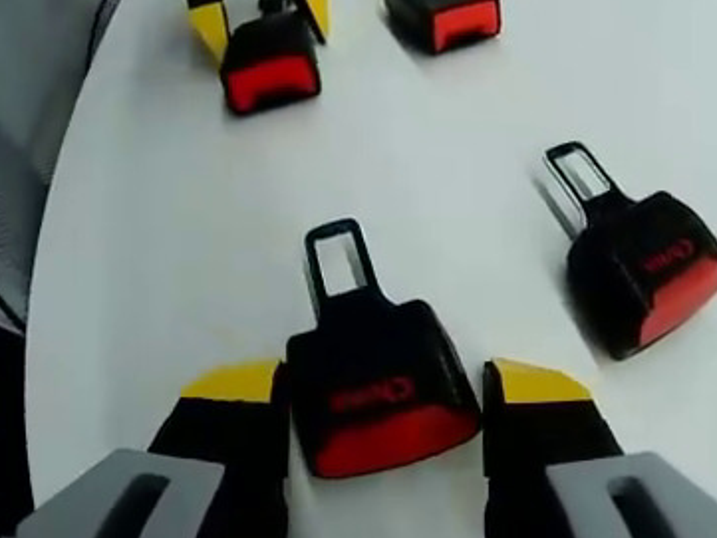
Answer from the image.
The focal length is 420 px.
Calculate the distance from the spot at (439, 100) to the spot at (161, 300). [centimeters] 17.2 centimeters
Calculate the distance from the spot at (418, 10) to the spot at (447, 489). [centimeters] 23.5 centimeters
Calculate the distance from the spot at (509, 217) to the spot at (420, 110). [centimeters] 7.9 centimeters
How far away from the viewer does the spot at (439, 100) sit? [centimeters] 20.7 centimeters
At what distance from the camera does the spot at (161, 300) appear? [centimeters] 17.8 centimeters
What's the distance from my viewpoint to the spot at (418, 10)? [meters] 0.204 meters
